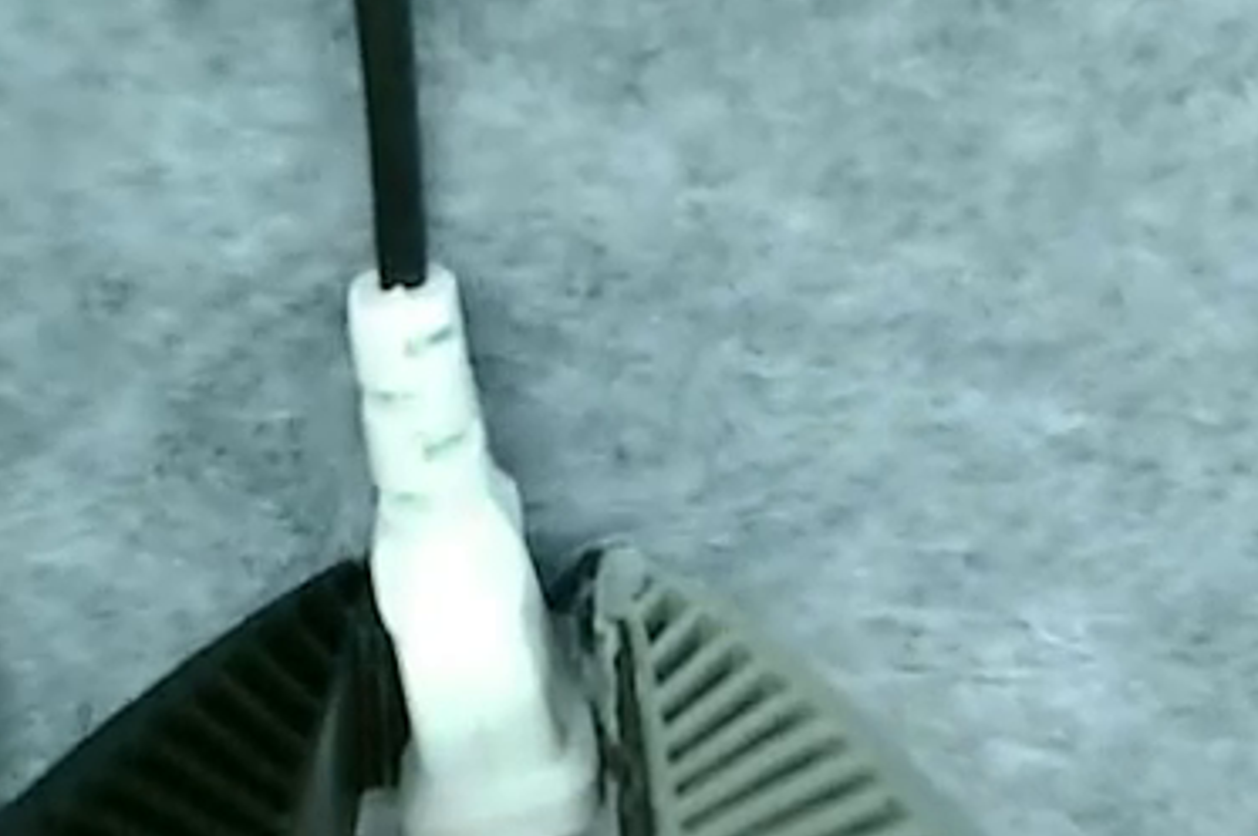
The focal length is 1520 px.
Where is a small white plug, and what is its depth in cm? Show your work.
Position in the image: (460, 699)
Opposite edges: (387, 625), (544, 603)
Size in the image = sqrt((544 - 387)^2 + (625 - 603)^2) = 159 px
Real size: about 1.3 cm
Distance from the camera = focal length * real size / size in the image = 1520 * 1.3 / 159 = 12.4 cm
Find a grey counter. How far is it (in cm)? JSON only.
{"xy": [1185, 75], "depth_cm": 11.4}
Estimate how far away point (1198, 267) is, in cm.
12.2
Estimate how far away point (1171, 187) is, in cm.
11.9
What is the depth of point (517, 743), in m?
0.125
